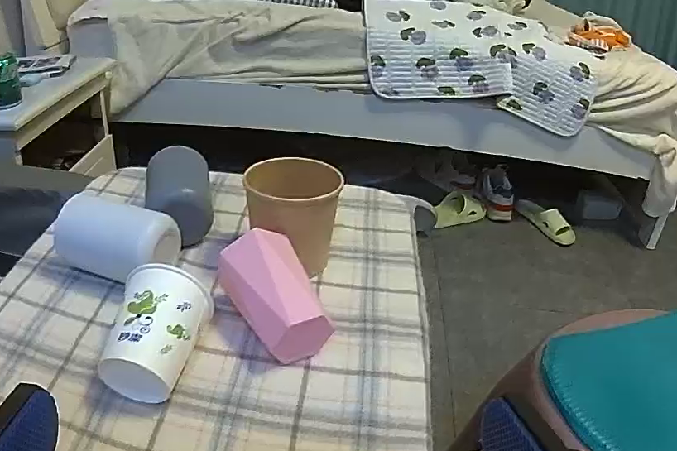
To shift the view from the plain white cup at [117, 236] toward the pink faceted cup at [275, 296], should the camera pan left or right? right
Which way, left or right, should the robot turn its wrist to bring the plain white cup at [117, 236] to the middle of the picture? left
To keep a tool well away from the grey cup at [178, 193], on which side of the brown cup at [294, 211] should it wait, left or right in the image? right
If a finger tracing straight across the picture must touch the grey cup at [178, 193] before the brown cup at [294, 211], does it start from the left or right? left
